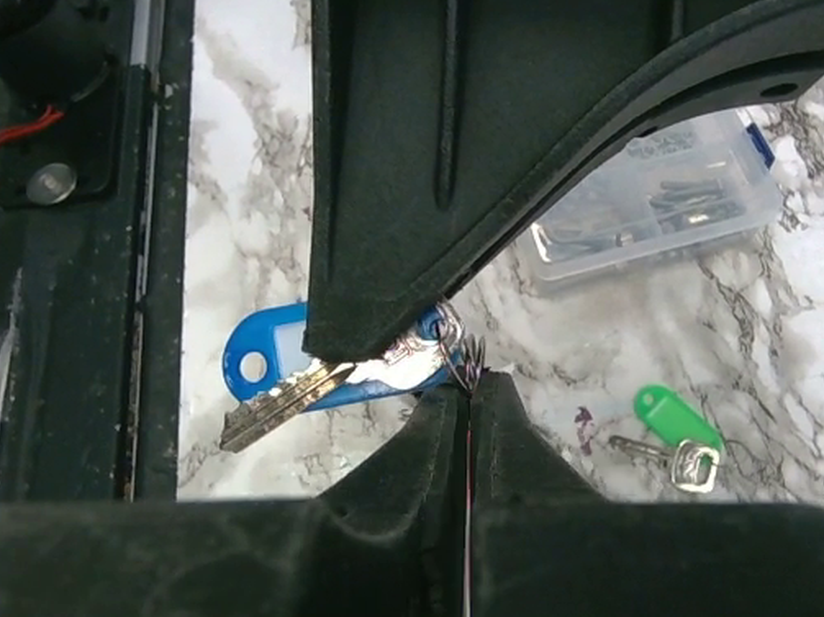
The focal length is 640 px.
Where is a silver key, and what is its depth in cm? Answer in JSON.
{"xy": [693, 462], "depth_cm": 31.7}
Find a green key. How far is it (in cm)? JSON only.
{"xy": [661, 409], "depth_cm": 32.7}
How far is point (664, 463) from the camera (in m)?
0.318
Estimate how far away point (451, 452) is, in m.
0.095
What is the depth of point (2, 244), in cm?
38.0
